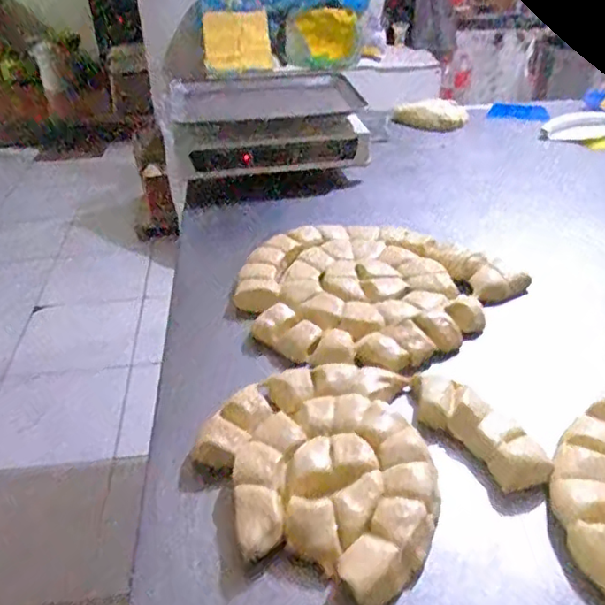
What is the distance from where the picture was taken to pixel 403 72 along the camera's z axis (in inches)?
97.96

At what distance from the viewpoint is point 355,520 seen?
44.8 cm

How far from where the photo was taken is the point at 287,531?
0.446 meters

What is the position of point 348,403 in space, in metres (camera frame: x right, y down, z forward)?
(0.042, 0.093, 0.551)

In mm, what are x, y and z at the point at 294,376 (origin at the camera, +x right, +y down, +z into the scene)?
(-7, 72, 583)

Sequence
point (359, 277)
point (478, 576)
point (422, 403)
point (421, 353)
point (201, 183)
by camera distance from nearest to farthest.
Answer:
point (478, 576), point (422, 403), point (421, 353), point (359, 277), point (201, 183)

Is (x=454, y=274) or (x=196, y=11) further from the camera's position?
(x=196, y=11)

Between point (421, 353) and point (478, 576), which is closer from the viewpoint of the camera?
point (478, 576)

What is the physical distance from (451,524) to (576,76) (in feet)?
7.468

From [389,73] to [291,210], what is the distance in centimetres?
168.6

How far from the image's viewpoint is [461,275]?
75.6 cm

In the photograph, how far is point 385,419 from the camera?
1.760 feet

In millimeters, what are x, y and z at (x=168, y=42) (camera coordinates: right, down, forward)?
(-583, -1134, 2615)

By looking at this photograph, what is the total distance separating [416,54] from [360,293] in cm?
217.4

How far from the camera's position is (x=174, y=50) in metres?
2.580

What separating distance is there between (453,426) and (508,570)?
5.15 inches

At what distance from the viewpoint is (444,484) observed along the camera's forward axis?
0.498 metres

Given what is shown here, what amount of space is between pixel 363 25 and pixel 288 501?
8.572ft

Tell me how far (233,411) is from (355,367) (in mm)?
130

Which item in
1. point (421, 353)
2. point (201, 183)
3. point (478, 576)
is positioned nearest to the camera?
point (478, 576)

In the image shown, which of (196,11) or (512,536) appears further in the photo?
(196,11)

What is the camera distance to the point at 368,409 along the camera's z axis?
54.2 cm

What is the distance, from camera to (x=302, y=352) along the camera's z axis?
24.84 inches
